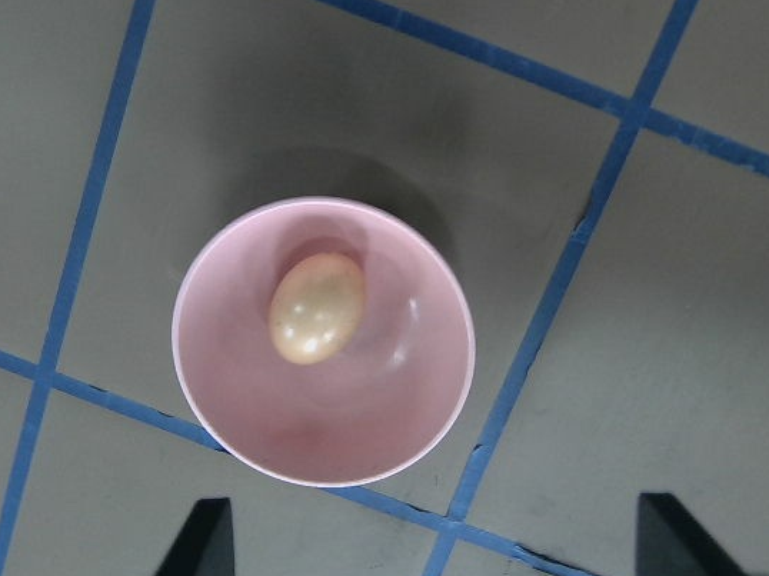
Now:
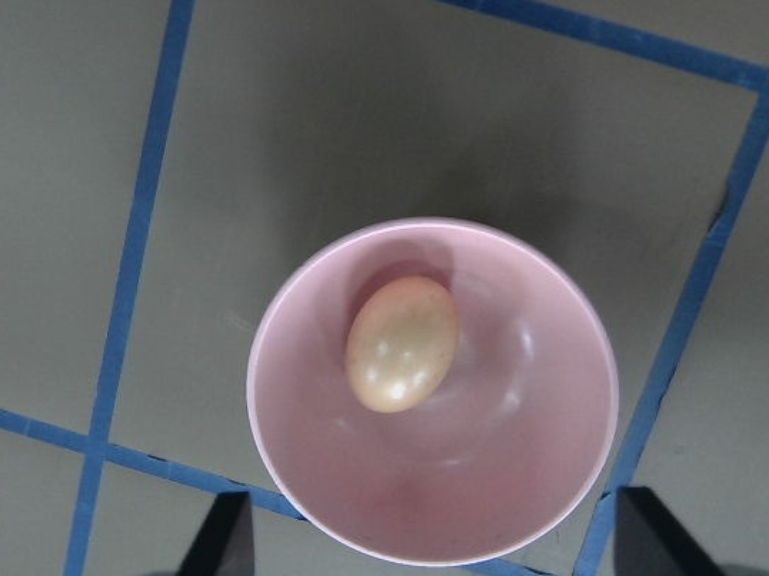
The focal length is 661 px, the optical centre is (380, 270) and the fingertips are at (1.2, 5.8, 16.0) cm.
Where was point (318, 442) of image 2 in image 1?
[235, 383]
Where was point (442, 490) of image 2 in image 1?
[336, 428]
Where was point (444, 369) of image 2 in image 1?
[351, 331]
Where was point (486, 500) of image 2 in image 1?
[370, 439]
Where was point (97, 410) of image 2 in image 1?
[48, 343]
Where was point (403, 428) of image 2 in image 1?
[311, 376]
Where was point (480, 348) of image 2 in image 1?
[381, 316]
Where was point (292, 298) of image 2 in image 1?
[218, 254]
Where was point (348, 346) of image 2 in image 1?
[271, 306]
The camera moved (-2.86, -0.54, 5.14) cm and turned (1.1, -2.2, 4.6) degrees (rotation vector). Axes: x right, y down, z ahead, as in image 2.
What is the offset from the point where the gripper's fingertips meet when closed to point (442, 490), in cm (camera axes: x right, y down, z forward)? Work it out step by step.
Same point in image 1: (336, 428)
Lens distortion: small
Without the rotation = (336, 428) rotated by (-1.1, 2.2, -4.6) degrees = (375, 443)
Disparity in x = 375 - 442 = -67 px
Pixels from centre = 375 - 380 = -5 px
Depth = (focal length · move right - pixels from centre · move ahead) / disparity = (661 · (-2.86) - (-5) · 5.14) / (-67) = (-1890.46 - (-25.7)) / (-67) = -1864.76 / (-67) = 27.8 cm
Right of the camera = (x - centre x) · depth / focal length = (442 - 380) · 27.8 / 661 = 2.6 cm
Down from the camera = (y - centre y) · depth / focal length = (490 - 270) · 27.8 / 661 = 9.3 cm
From the fingertips = (right, down, depth) - fingertips = (2.6, 9.3, 27.8) - (1.2, 5.8, 16.0) = (1.4, 3.5, 11.8) cm
Between the fingers? no
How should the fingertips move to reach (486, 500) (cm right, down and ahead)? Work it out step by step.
Same point in image 1: (370, 439)
Lens distortion: small
Without the rotation = (370, 439) rotated by (-1.1, 2.2, -4.6) degrees = (410, 452)
Disparity in x = 410 - 486 = -76 px
Pixels from centre = 410 - 380 = 30 px
Depth = (focal length · move right - pixels from centre · move ahead) / disparity = (661 · (-2.86) - 30 · 5.14) / (-76) = (-1890.46 - 154.2) / (-76) = -2044.66 / (-76) = 26.9 cm
Right of the camera = (x - centre x) · depth / focal length = (486 - 380) · 26.9 / 661 = 4.3 cm
Down from the camera = (y - centre y) · depth / focal length = (500 - 270) · 26.9 / 661 = 9.4 cm
From the fingertips = (right, down, depth) - fingertips = (4.3, 9.4, 26.9) - (1.2, 5.8, 16.0) = (3.1, 3.6, 10.9) cm
Between the fingers? no
